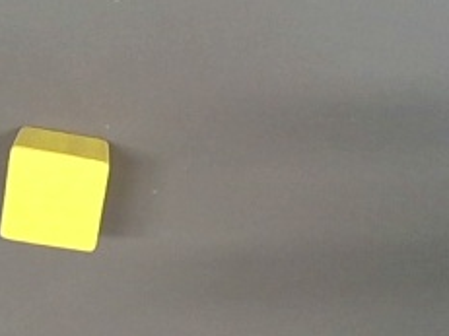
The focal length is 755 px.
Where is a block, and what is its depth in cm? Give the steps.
Pixel: (57, 189)
Endpoints: (5, 181), (106, 197)
Size in pixels = √((106 − 5)² + (197 − 181)²) = 102 px
Physical size ≈ 5.1 cm
Depth = focal length × physical size / size in pixels = 755 × 5.1 / 102 = 37.7 cm
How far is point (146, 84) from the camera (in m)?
0.41
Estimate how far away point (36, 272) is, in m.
0.44
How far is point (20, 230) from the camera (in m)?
0.38
